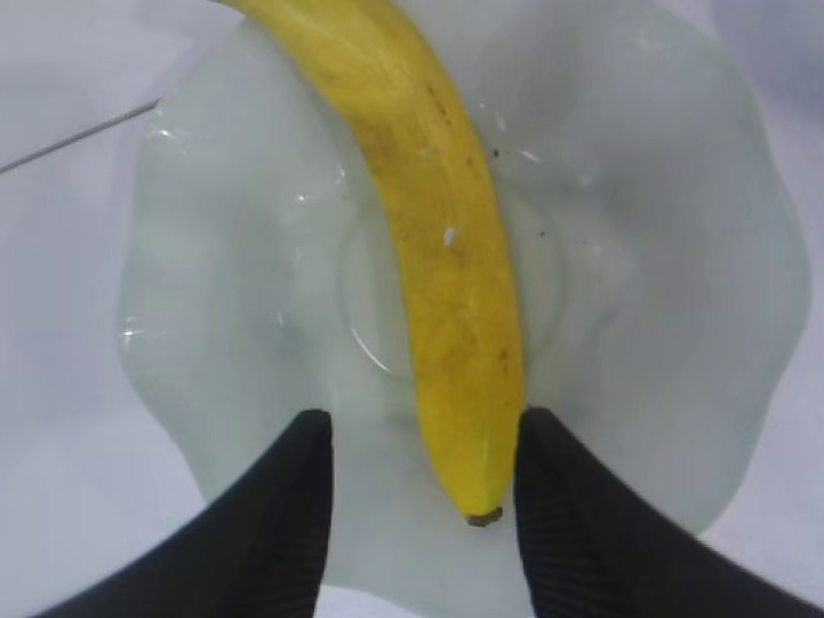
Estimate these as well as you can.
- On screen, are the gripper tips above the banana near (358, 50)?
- No.
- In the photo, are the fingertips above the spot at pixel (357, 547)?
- Yes.
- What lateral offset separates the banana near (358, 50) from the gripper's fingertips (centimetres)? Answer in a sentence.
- The lateral move that lines the hand up with the banana near (358, 50) is 2 cm left.
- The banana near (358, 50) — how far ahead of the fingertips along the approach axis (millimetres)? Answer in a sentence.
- In the gripper's forward direction, the gap from the tips to the banana near (358, 50) measures 112 mm.
